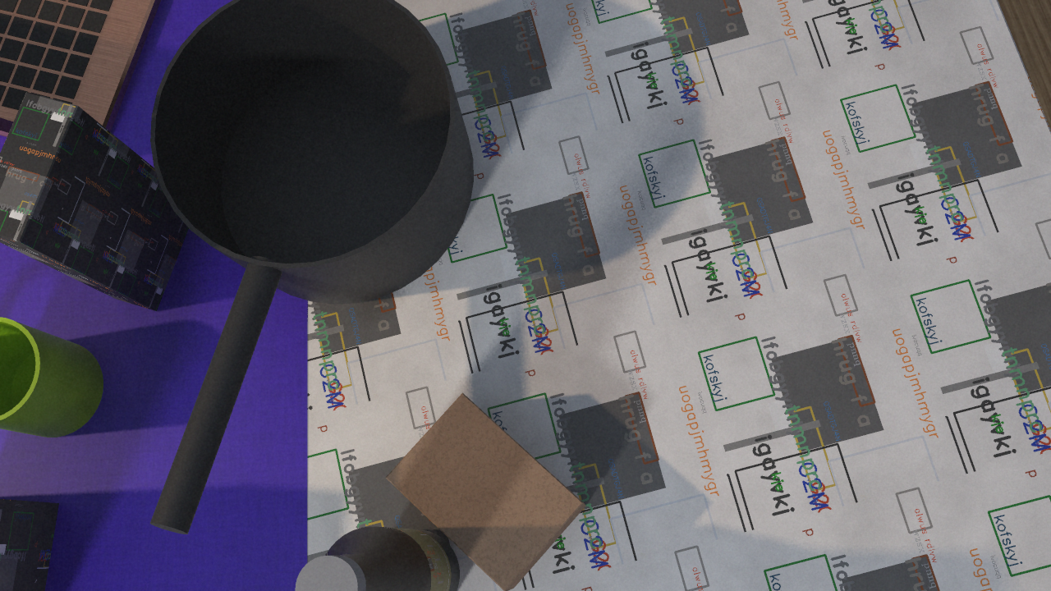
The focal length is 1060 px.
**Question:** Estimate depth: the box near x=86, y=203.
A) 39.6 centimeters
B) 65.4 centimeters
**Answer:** B

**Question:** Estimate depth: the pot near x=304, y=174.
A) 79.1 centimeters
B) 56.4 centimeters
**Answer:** A

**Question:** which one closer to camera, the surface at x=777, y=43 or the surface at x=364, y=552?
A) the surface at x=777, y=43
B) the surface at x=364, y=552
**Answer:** B

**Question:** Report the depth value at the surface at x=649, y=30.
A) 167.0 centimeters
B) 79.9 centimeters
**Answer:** B

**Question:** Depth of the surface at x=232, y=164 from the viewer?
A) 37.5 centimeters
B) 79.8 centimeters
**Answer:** B

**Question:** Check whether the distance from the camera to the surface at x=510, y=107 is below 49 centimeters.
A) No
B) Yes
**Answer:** A

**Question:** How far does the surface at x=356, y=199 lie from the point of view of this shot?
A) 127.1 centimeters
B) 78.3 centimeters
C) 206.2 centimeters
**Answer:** B

